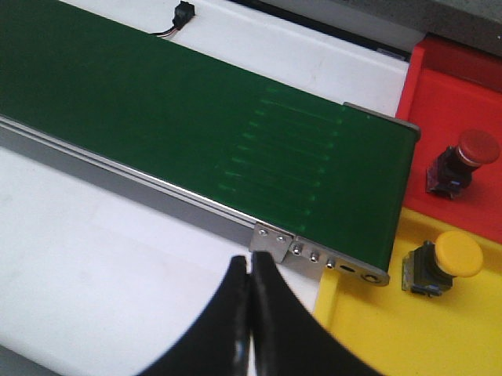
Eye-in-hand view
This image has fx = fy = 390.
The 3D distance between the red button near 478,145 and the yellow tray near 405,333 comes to 185 mm.
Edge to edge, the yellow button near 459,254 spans 37 mm.
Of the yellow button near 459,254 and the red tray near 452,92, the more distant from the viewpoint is the red tray.
